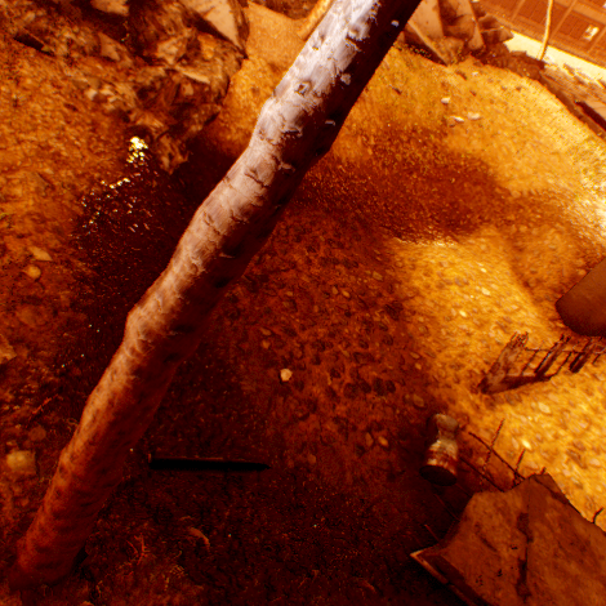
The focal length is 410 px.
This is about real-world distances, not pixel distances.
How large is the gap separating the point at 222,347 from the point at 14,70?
581cm

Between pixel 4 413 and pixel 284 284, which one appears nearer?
pixel 4 413

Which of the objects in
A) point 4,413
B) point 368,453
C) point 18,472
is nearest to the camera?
point 18,472

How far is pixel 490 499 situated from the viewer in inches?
243

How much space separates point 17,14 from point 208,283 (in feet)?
29.0

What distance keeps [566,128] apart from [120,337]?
18.7 metres

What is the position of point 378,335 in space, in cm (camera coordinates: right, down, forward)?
(162, 67, 877)

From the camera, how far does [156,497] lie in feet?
16.5

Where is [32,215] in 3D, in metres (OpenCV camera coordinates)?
(-3.67, -1.21, 5.77)

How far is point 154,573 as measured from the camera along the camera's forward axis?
4.35 meters

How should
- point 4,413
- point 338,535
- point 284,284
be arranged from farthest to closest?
1. point 284,284
2. point 338,535
3. point 4,413

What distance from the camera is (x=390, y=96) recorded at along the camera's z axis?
12420 mm

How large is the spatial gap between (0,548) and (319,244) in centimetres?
765

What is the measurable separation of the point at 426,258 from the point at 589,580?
7.50 meters

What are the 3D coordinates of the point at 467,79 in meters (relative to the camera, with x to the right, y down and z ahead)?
(5.92, -8.07, 13.99)

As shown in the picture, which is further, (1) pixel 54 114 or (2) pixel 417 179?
(2) pixel 417 179

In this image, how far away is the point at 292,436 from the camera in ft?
21.0

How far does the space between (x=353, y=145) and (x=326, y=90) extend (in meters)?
10.9

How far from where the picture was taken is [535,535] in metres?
6.05

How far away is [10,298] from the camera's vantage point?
17.1 ft

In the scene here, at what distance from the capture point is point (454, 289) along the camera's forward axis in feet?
35.3

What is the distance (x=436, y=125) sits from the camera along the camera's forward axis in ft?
42.7

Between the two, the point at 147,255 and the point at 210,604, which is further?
the point at 147,255
